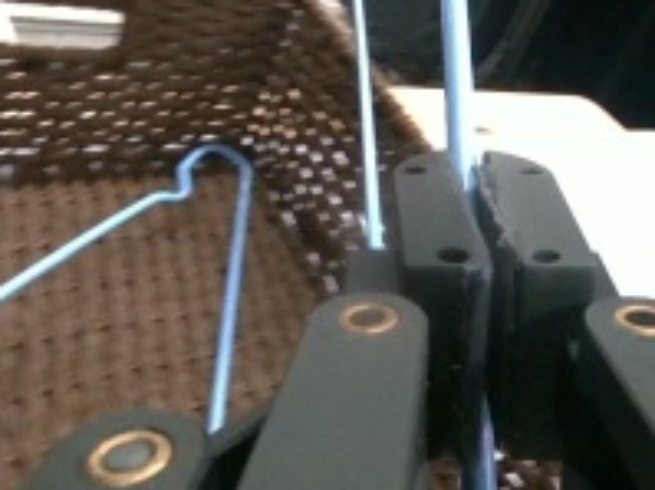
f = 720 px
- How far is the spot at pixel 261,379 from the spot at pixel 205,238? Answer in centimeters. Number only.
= 9.5
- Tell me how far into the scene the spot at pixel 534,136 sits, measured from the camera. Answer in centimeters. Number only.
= 65.0
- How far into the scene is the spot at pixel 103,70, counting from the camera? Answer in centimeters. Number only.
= 37.2
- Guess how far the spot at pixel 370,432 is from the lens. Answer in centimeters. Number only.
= 6.2
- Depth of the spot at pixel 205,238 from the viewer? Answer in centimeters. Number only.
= 38.9
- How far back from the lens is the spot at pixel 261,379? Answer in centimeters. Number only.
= 32.9
